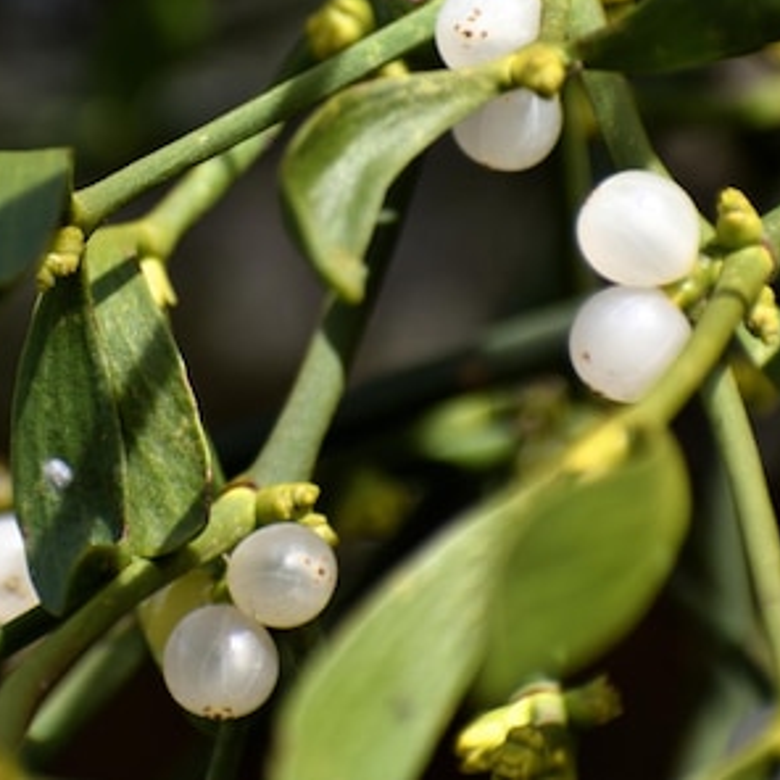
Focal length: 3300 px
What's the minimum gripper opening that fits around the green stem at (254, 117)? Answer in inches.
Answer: 0.1 inches
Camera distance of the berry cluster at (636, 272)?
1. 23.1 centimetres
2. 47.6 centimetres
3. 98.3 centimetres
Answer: 1
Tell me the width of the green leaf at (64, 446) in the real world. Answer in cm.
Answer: 0.8 centimetres
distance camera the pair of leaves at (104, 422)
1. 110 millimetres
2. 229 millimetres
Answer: 2
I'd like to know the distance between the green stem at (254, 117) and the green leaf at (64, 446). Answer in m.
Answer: 0.027 metres
